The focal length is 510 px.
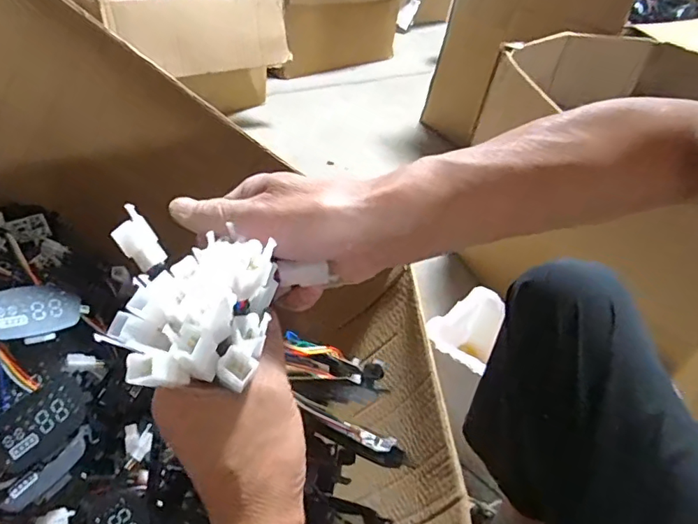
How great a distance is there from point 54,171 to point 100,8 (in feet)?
2.803

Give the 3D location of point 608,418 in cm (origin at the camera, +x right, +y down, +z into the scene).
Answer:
(25.3, 15.3, 53.6)

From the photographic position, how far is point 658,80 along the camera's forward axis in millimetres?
1185

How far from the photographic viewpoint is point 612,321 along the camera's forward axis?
517 millimetres

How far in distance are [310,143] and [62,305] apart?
129.4cm

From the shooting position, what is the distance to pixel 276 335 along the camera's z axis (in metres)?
0.309

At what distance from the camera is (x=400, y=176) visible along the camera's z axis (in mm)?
307

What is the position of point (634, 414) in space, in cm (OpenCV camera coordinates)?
(26.7, 14.3, 51.7)

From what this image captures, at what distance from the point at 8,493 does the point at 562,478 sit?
1.845ft

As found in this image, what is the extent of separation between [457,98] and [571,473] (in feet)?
4.901

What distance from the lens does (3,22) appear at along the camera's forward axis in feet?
1.654

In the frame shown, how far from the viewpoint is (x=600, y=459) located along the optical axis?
54.1 cm

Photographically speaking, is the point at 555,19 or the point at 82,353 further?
the point at 555,19

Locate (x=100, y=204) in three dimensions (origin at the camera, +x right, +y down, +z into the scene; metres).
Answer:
(-0.357, -0.082, 0.703)

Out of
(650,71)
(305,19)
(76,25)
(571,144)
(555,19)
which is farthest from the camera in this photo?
(305,19)

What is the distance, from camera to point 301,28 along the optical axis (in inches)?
77.88

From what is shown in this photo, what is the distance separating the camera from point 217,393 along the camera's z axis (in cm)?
26.9

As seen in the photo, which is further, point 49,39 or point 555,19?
point 555,19

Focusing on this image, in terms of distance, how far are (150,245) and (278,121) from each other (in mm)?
1525

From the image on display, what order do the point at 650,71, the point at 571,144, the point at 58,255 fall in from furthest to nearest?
the point at 650,71 > the point at 58,255 > the point at 571,144

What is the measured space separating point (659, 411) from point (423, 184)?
35.8cm

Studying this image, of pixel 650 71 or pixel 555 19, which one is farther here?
pixel 555 19

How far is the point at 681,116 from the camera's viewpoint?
1.177ft
